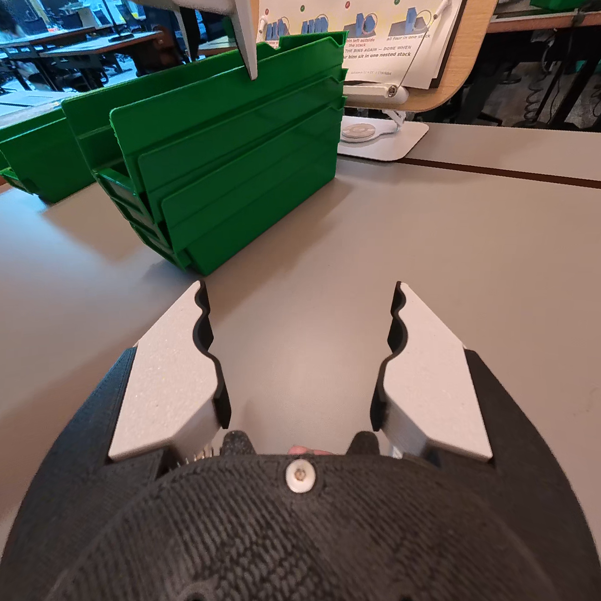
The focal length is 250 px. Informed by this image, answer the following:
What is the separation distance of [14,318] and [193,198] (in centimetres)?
26.5

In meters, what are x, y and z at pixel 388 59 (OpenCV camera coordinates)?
(0.108, -0.295, 0.308)

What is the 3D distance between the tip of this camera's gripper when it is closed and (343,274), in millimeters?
132

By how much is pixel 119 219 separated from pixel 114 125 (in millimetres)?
290

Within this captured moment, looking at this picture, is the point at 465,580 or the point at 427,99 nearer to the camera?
the point at 465,580

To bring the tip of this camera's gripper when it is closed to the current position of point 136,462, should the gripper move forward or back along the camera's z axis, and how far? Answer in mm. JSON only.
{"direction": "back", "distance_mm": 98}

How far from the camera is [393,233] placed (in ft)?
1.006

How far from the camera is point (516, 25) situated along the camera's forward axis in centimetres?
99.6

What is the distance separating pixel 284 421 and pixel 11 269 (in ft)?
1.467

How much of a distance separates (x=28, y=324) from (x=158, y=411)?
0.345 metres

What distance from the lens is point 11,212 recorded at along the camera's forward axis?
466mm

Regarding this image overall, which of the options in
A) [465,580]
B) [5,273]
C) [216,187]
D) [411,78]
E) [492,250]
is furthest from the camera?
[5,273]

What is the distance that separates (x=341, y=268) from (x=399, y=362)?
0.209 m

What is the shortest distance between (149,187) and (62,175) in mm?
430

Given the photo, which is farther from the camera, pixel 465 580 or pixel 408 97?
pixel 408 97

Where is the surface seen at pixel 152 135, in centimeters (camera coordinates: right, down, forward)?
(-10.9, -12.2, 18.6)

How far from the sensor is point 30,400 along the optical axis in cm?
22.4

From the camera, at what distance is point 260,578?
38 mm

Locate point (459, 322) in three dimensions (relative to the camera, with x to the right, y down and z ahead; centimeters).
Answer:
(14.1, 2.0, 22.3)

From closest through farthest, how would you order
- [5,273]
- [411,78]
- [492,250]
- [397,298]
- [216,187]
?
[397,298]
[216,187]
[492,250]
[411,78]
[5,273]

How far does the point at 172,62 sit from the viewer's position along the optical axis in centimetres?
289.4

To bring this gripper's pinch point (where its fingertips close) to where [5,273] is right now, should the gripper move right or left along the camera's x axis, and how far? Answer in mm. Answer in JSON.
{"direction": "left", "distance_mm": 405}

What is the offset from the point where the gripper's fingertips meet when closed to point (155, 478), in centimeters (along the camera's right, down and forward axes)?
(-3.0, 5.2, -10.0)

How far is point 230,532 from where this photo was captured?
0.043m

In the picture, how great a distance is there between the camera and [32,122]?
466mm

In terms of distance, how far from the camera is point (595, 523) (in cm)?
13.8
